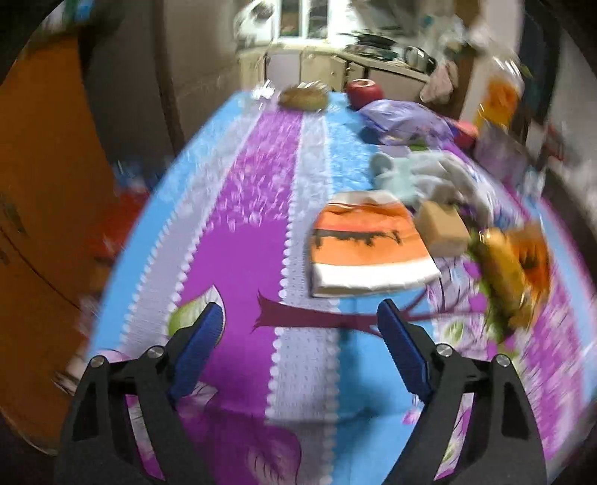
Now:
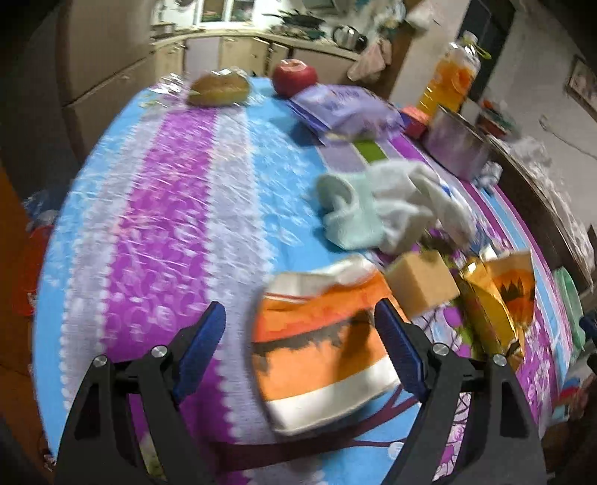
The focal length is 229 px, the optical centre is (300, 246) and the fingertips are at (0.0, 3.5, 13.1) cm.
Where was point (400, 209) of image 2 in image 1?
[428, 179]
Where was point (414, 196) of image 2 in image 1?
[442, 173]
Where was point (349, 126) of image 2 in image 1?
[402, 130]
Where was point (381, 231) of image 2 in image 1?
[414, 194]
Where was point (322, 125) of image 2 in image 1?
[382, 128]
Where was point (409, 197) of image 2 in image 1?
[438, 174]
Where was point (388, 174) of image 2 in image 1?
[423, 158]
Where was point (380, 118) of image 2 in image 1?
[429, 126]
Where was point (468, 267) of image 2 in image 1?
[487, 232]
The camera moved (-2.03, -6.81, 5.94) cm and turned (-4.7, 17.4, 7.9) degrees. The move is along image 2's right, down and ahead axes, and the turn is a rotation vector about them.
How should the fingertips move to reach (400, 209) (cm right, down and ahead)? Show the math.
Same point in image 1: (428, 179)
Lens distortion: too large to triangulate
Estimated depth ≈ 15.1 cm
Right of the camera ≈ 7.1 cm
Down from the camera ≈ -2.7 cm
From the fingertips = (right, down, depth) - fingertips = (7.1, -2.7, 15.1) - (0.0, 3.5, 13.1) = (7.1, -6.2, 2.0) cm
If I closed now, would that point be between the fingertips? no
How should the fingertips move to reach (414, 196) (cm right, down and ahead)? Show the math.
Same point in image 1: (442, 173)
Lens distortion: too large to triangulate
Estimated depth ≈ 15.5 cm
Right of the camera ≈ 8.6 cm
Down from the camera ≈ -3.8 cm
From the fingertips = (right, down, depth) - fingertips = (8.6, -3.8, 15.5) - (0.0, 3.5, 13.1) = (8.6, -7.3, 2.4) cm
If I closed now, would that point be between the fingertips? no
